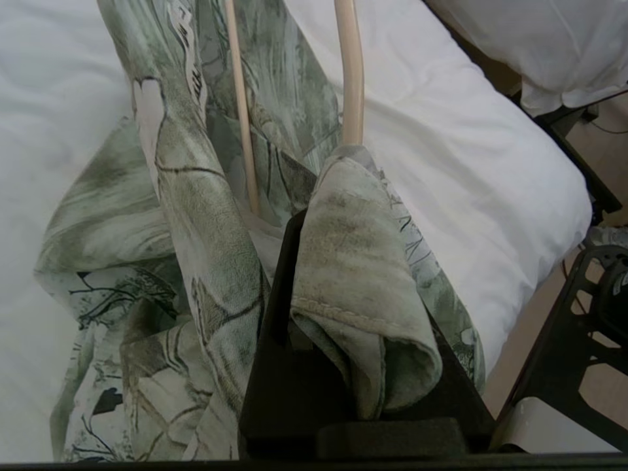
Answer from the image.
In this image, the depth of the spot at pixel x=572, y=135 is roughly 1.504 m.
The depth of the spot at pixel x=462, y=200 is 0.444 m.
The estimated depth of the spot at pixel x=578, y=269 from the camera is 0.512 m.
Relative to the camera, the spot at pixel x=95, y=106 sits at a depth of 0.341 m.
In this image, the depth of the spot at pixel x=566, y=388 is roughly 0.436 m.
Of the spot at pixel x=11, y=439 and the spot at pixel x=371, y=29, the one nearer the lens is the spot at pixel x=11, y=439.
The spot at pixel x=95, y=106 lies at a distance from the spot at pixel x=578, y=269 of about 0.539 m.
